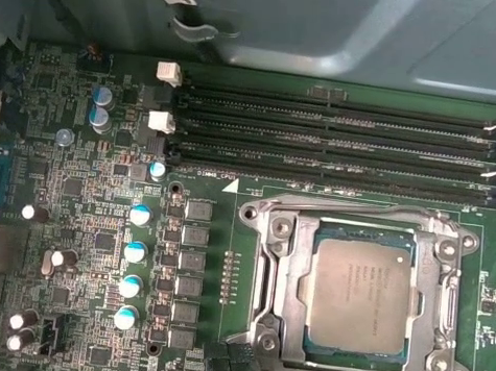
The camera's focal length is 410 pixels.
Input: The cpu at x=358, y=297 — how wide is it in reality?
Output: 4.2 centimeters
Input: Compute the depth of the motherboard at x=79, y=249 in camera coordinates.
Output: 17.5 centimeters
